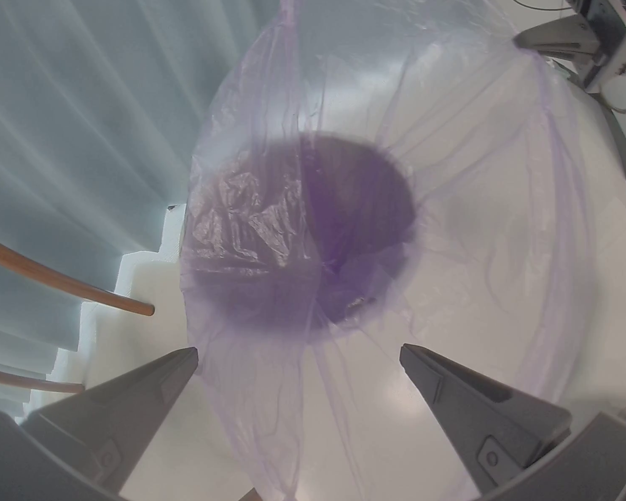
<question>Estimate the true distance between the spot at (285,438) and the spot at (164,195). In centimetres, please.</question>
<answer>roughly 58.7 centimetres</answer>
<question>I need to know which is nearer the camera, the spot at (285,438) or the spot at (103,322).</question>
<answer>Going with the spot at (285,438).</answer>
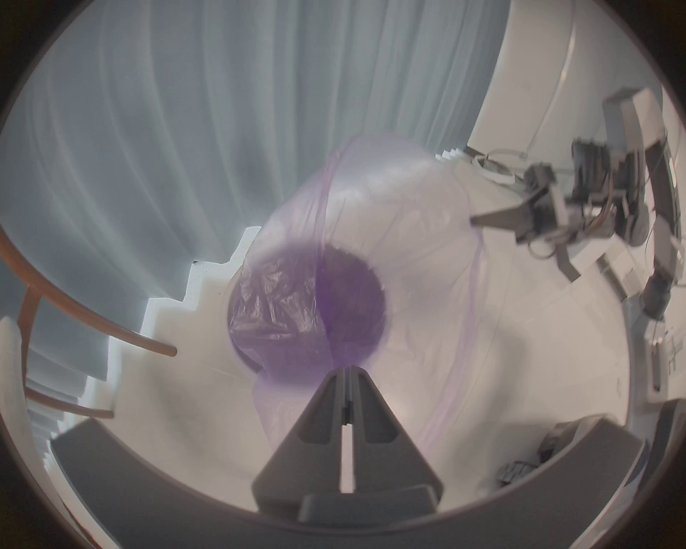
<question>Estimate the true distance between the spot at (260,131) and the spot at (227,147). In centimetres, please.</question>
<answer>roughly 10.1 centimetres</answer>
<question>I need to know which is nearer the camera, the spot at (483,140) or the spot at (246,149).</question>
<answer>Going with the spot at (246,149).</answer>
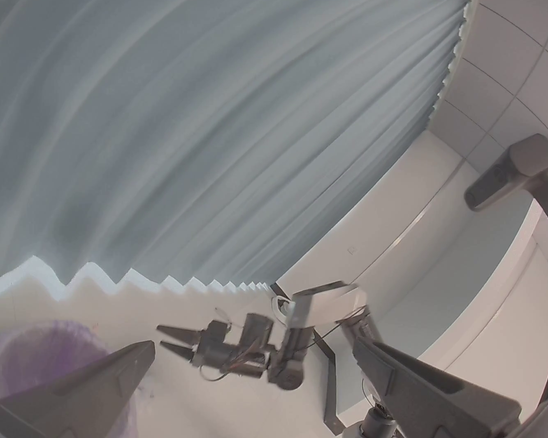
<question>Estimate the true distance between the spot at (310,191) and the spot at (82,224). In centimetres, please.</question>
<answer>roughly 106.7 centimetres</answer>
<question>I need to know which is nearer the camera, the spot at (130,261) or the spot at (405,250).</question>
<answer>Going with the spot at (130,261).</answer>
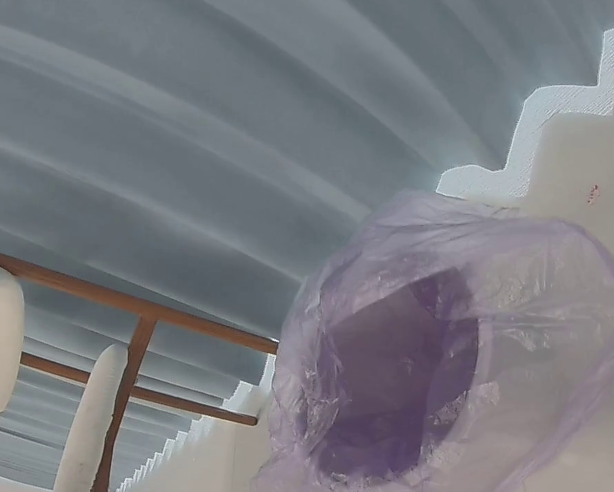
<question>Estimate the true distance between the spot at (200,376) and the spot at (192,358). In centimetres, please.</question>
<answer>roughly 16.7 centimetres</answer>
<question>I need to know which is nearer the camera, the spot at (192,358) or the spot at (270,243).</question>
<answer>Going with the spot at (270,243).</answer>
